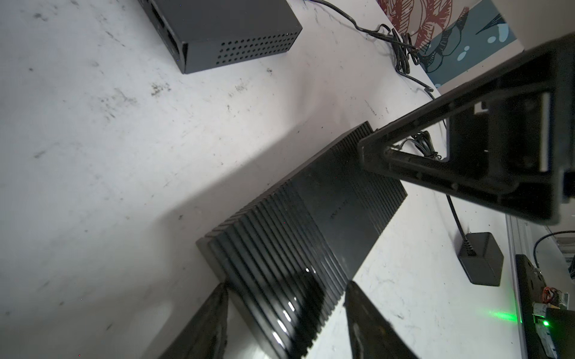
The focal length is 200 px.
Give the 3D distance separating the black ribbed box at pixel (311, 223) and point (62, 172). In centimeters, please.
11.4 cm

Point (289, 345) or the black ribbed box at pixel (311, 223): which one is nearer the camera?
Point (289, 345)

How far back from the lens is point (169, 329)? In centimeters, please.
9.0 cm

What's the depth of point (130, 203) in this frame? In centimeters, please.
9.5 cm

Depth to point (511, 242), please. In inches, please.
13.6 in

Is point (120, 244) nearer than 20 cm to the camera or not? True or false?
True

